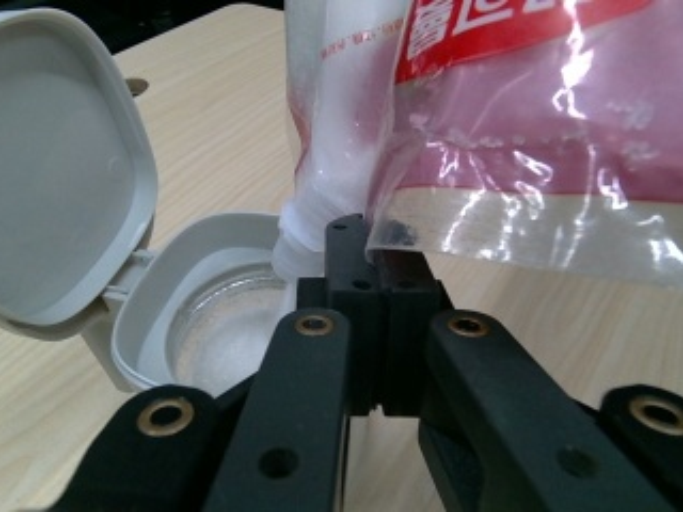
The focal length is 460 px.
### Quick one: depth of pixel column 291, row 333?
75 millimetres

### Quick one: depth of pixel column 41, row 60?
123 millimetres

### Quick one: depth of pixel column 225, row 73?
477 millimetres

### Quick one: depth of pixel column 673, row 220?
61 millimetres

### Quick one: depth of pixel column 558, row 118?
68 millimetres

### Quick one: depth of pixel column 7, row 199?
118 millimetres

